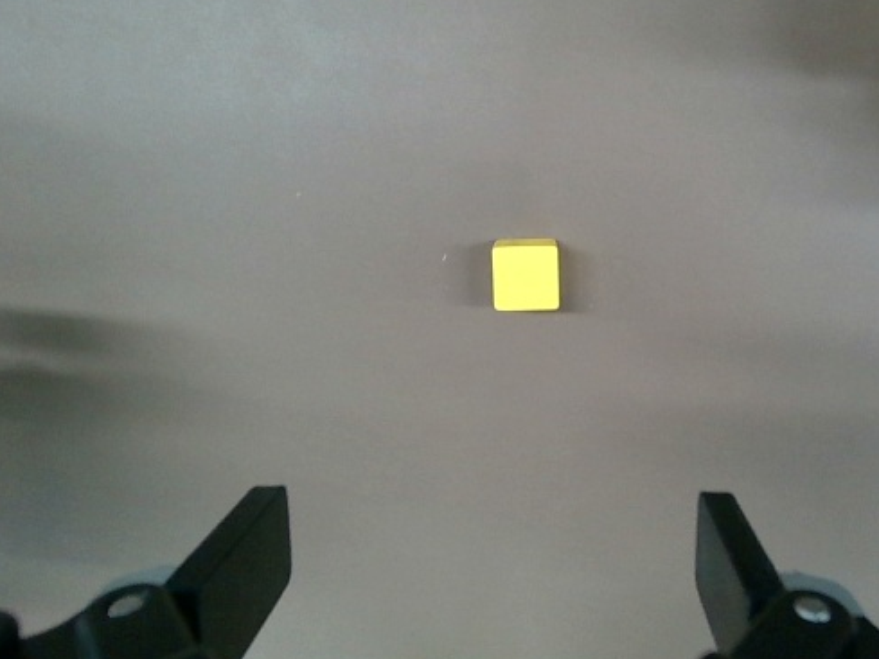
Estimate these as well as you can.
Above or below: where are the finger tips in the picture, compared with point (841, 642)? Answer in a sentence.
The finger tips appear above point (841, 642) in the picture.

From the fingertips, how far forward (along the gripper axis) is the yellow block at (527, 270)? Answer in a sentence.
The fingertips would come level with the yellow block at (527, 270) after a forward move of 36.8 centimetres.

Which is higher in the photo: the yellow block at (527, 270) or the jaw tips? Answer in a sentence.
The yellow block at (527, 270) is higher in the photo.

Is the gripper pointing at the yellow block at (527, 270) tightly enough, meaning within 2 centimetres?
Yes

